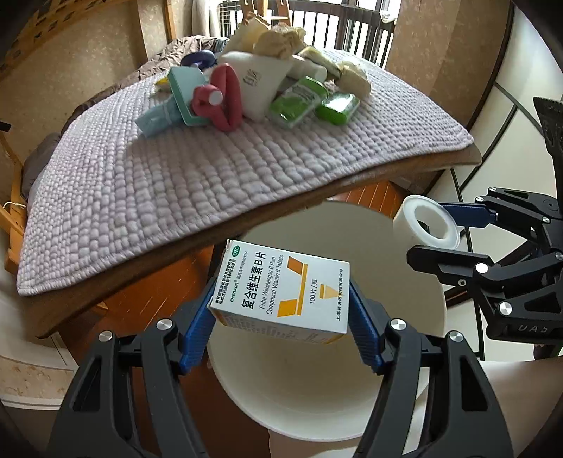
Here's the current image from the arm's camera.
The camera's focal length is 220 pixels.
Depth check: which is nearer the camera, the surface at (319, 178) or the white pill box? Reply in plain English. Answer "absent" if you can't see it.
Weighing the surface at (319, 178) against the white pill box for camera distance, the nearer is the white pill box.

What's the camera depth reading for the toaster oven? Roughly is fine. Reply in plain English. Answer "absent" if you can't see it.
absent

